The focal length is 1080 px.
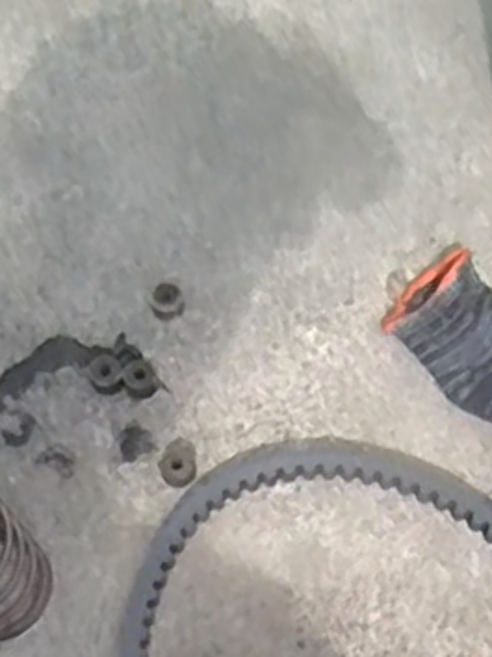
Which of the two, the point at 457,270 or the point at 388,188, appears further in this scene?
the point at 388,188

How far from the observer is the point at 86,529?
56.0 centimetres

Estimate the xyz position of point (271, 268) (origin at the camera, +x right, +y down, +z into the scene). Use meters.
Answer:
(0.015, -0.033, 0.626)

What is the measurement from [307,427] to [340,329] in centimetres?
6.1

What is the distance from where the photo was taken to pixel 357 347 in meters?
0.601

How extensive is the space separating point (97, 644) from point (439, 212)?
1.018ft

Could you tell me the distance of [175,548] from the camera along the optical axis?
1.784 ft

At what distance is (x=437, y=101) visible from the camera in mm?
675

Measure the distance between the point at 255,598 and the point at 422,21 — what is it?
0.381 metres

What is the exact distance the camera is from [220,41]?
2.297 ft

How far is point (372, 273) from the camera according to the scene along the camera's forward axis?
0.622 m

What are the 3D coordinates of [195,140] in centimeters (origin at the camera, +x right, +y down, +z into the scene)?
(-2.8, -10.8, 66.9)

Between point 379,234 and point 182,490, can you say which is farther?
point 379,234

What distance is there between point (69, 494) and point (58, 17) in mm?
308

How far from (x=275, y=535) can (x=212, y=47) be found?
1.021 ft

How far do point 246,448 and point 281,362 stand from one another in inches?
2.09

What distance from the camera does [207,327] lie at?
1.999 feet

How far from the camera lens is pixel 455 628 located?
524 mm

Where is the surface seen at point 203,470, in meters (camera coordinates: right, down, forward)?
(-0.022, 0.075, 0.572)

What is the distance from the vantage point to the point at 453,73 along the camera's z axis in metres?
0.683
